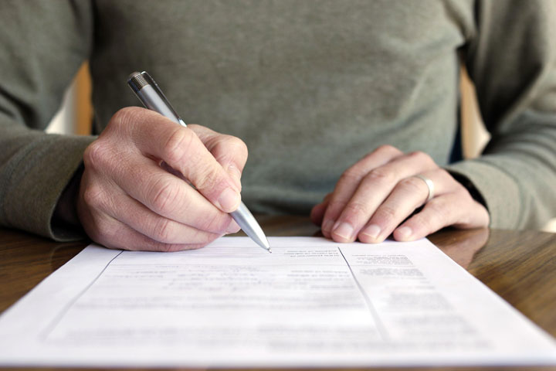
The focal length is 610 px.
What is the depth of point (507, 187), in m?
0.484
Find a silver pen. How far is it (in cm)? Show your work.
Pixel: (166, 110)
Endpoints: (133, 73), (269, 252)
Size in the image = sqrt((269 - 133)^2 + (252 - 73)^2) = 225 px
Real size ≈ 13.5 cm
Distance = focal length * real size / size in the image = 610 * 13.5 / 225 = 36.6 cm
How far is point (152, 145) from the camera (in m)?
0.338
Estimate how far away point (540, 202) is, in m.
0.523
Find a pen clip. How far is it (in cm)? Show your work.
Pixel: (150, 82)
Endpoints: (132, 74), (186, 125)
Size in the image = sqrt((186 - 132)^2 + (125 - 74)^2) = 74 px
Real size ≈ 4.5 cm
Distance = focal length * real size / size in the image = 610 * 4.5 / 74 = 37.1 cm
